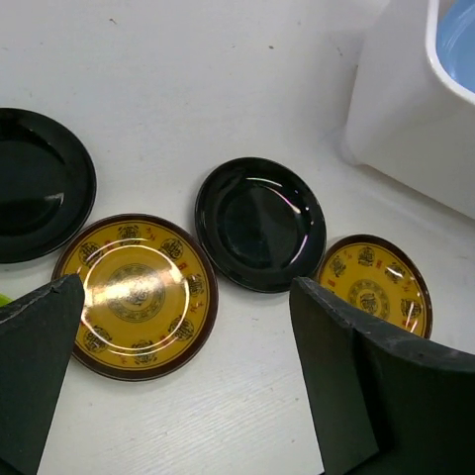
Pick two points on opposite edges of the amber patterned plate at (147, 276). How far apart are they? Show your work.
True span ≈ 14.9 cm
Opposite edges: (118, 216), (160, 375)
Span in the image = √((160 - 118)² + (375 - 216)²) = 164 px
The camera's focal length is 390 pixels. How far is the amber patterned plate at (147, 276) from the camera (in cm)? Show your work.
Distance from the camera = focal length × true span / span in the image = 390 × 14.9 / 164 = 35.4 cm
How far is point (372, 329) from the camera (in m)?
0.091
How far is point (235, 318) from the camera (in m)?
0.387
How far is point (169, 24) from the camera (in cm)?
47.4
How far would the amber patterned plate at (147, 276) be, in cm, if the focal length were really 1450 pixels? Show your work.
Distance from the camera = focal length × true span / span in the image = 1450 × 14.9 / 164 = 131.7 cm
